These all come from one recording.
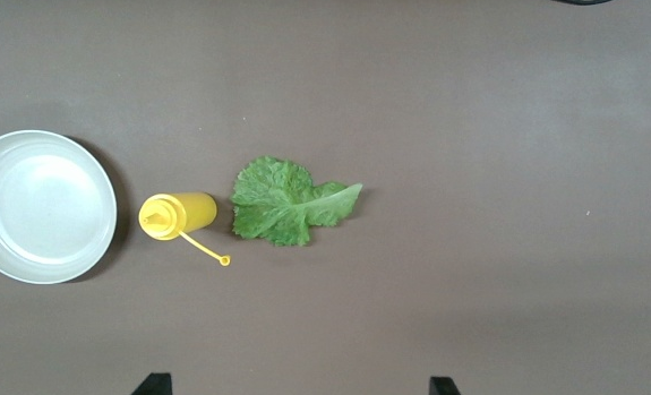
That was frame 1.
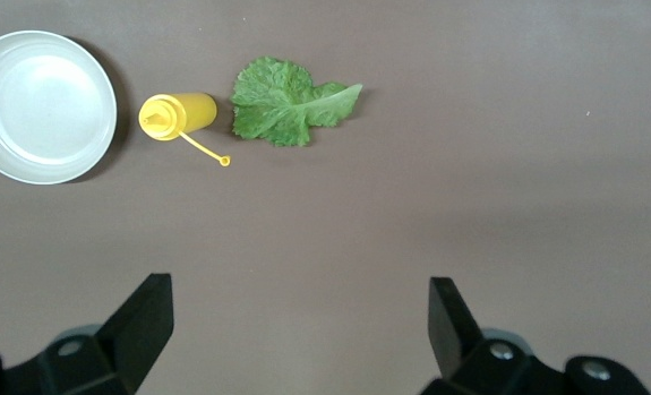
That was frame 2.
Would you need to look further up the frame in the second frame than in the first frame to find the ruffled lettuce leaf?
Yes.
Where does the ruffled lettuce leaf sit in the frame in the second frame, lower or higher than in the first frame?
Higher.
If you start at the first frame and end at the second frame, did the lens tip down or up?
Down.
